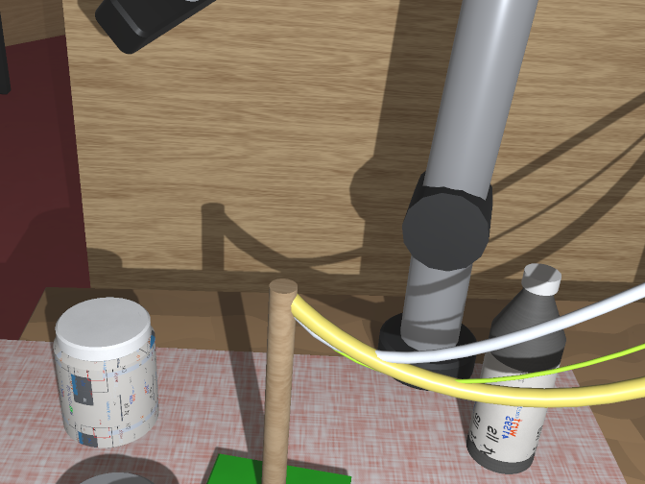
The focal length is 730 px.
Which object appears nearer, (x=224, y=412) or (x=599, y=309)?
(x=599, y=309)

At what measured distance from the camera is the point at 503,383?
0.624m

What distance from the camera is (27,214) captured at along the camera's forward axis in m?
2.471

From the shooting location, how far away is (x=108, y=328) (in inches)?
24.83

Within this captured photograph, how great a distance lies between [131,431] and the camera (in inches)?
25.85

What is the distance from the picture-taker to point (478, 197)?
67.9cm

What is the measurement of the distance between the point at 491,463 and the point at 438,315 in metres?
0.152

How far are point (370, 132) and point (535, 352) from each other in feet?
1.768

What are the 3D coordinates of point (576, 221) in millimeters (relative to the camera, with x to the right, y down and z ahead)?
(403, -33, 1156)

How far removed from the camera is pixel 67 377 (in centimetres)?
62.4

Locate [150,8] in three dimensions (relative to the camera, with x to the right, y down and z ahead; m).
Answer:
(-0.144, -0.195, 0.610)

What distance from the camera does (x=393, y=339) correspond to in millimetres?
778

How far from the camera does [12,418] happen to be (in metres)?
0.687

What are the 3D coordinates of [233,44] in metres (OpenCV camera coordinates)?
(-0.121, -0.268, 0.994)

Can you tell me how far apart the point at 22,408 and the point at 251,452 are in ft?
0.743

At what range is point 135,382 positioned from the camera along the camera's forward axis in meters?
0.636

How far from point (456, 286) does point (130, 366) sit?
0.320m

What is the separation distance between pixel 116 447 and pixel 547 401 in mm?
386

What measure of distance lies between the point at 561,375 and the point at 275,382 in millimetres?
406
